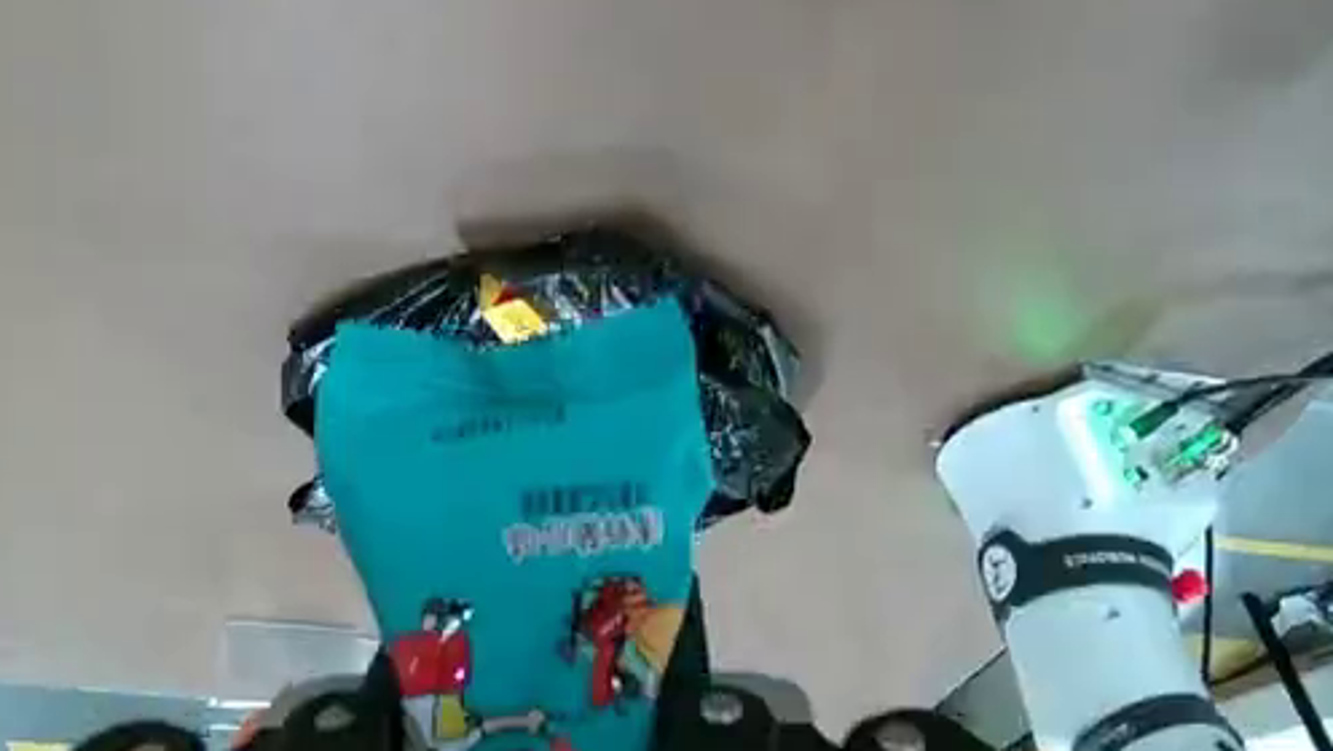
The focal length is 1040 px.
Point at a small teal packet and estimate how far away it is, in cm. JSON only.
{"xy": [521, 486], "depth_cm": 12.2}
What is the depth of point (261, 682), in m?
1.06
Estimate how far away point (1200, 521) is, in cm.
73.1
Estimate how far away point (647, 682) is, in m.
0.11
